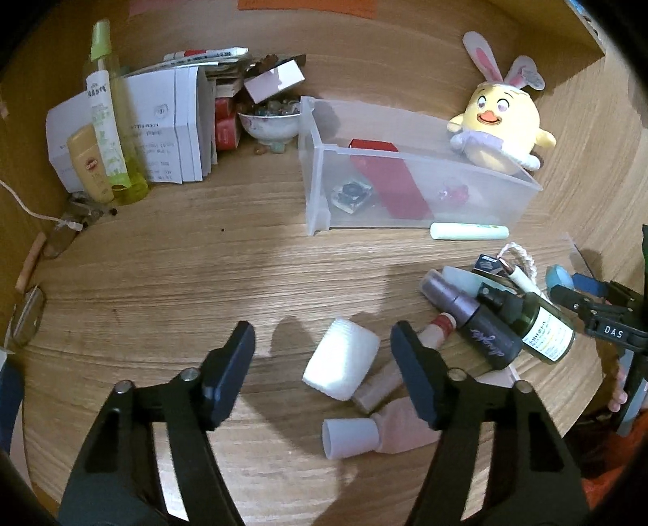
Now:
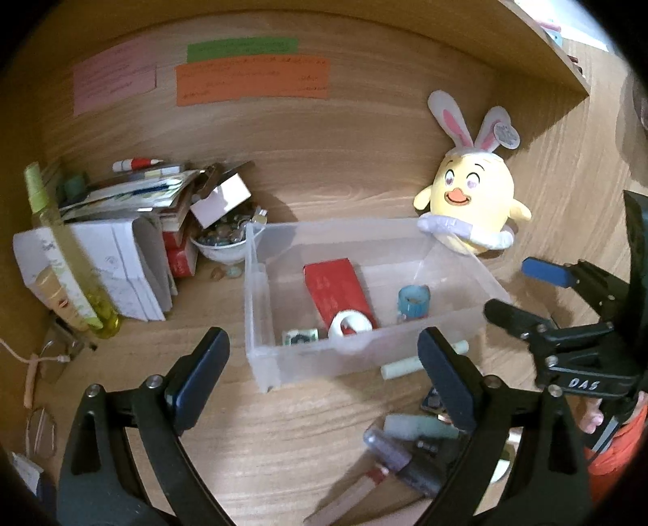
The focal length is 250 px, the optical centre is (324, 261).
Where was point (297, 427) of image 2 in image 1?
[347, 269]
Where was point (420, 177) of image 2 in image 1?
[453, 105]
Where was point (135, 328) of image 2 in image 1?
[166, 190]
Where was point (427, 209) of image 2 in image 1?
[460, 131]
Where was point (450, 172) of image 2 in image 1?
[482, 98]
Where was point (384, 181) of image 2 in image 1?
[420, 100]
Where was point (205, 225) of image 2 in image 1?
[256, 101]
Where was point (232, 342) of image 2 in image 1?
[276, 195]
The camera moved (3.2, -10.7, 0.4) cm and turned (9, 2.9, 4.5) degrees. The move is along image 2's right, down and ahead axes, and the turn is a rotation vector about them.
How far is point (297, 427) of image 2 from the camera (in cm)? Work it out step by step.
Match in image 1: (347, 269)
Lens distortion: too large to triangulate
Depth by eye ≈ 17.7 cm
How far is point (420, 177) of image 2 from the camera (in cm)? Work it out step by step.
Match in image 1: (453, 105)
Lens distortion: too large to triangulate
Depth by eye ≈ 41.8 cm
